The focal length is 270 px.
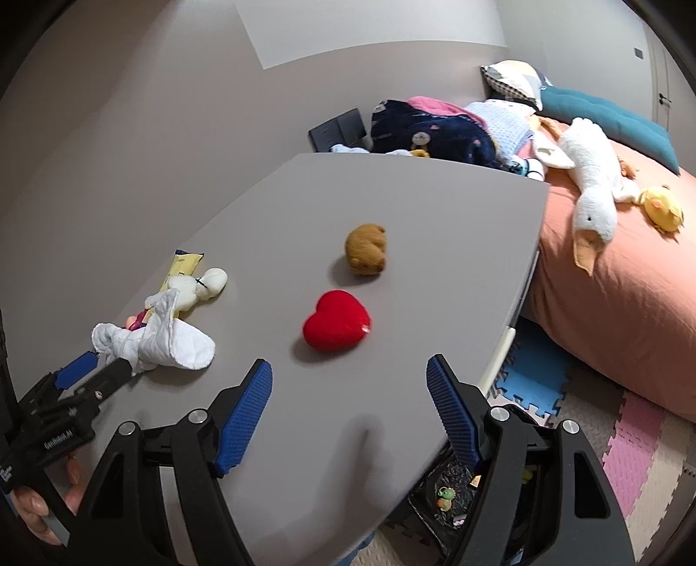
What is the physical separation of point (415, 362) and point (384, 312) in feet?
0.160

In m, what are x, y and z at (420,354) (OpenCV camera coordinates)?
(0.048, 0.041, 0.173)

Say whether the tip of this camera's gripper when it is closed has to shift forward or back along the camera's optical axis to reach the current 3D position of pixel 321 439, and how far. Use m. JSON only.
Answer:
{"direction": "forward", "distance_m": 0.024}

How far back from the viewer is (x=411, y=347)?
178mm

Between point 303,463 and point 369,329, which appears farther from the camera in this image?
point 369,329

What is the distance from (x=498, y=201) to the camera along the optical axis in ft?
0.814

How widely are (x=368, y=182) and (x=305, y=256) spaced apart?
151mm

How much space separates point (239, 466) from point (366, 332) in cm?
13.7

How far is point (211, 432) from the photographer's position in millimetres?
68

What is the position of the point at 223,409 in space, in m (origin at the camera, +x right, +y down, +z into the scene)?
(-0.043, 0.040, 0.079)

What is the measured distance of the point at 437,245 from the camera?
23.2cm

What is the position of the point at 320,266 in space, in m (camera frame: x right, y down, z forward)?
(-0.028, -0.027, 0.259)

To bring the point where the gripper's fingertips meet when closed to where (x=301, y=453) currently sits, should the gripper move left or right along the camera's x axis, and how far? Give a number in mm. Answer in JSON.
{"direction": "left", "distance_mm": 32}

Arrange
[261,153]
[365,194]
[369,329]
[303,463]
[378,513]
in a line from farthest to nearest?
[261,153]
[365,194]
[369,329]
[303,463]
[378,513]

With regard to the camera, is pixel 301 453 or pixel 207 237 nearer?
pixel 301 453

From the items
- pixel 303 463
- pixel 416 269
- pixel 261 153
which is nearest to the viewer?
pixel 303 463

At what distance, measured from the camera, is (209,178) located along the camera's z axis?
41.5 centimetres

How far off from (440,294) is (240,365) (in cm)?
17.4

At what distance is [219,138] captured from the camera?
0.394m

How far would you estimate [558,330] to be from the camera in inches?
26.02

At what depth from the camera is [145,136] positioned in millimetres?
288

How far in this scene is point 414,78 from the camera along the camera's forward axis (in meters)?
0.684

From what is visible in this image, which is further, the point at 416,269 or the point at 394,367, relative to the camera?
the point at 416,269

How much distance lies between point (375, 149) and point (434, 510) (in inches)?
38.83

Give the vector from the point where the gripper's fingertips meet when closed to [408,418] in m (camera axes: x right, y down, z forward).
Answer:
(0.035, 0.040, 0.018)

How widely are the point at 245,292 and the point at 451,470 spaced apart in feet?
2.529

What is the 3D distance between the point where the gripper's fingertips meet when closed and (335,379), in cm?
5.6
